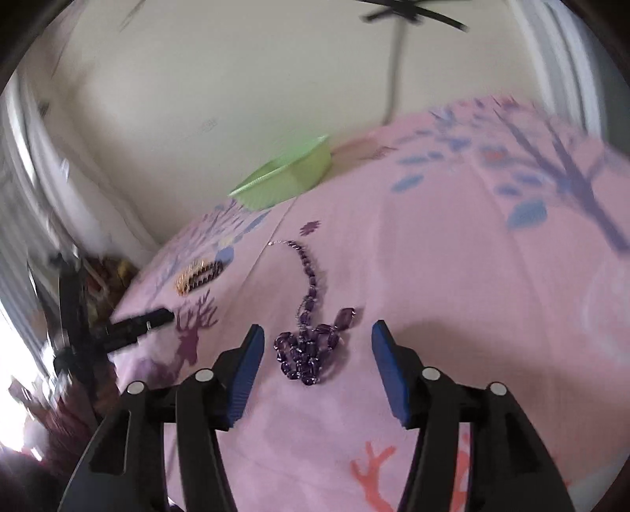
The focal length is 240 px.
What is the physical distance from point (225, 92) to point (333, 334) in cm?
55.7

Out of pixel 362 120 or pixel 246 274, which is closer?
pixel 246 274

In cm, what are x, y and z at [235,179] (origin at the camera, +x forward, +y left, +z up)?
(58.7, 21.5, 23.9)

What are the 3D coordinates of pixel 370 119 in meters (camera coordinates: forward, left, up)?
(0.413, -0.110, 0.301)

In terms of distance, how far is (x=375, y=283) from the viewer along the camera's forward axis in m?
0.156

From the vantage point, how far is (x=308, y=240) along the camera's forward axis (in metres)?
0.241

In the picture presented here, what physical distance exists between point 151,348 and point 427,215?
1.173 feet

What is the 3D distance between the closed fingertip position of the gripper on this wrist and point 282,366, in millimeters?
38

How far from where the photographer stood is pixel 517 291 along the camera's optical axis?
0.096 metres

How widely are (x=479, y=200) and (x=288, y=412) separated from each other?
204mm

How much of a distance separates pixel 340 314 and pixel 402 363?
0.236 ft

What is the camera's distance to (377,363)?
106 millimetres

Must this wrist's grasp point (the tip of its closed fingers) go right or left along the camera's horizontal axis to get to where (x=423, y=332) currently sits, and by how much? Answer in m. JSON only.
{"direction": "right", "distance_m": 0.055}

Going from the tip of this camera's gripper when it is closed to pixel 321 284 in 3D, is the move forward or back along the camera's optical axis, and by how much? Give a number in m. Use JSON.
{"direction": "forward", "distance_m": 0.054}

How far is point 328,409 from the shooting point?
0.111 meters

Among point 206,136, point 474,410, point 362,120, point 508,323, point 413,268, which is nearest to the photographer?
point 474,410

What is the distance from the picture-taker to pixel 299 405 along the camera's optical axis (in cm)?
12.1

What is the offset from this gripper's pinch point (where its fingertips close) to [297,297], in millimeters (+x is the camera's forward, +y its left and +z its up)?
(57, 16, 14)

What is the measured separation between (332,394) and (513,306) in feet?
0.352

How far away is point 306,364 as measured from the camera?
0.135m

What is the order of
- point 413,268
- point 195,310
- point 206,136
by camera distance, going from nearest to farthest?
point 413,268 < point 195,310 < point 206,136

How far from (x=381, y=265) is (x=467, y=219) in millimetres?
75

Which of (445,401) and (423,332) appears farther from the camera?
(423,332)

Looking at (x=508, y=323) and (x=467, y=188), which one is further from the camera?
(x=467, y=188)

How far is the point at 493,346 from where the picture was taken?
0.291 feet

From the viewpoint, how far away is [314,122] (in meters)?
0.442

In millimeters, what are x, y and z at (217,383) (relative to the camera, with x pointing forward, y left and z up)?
(73, 35, -40)
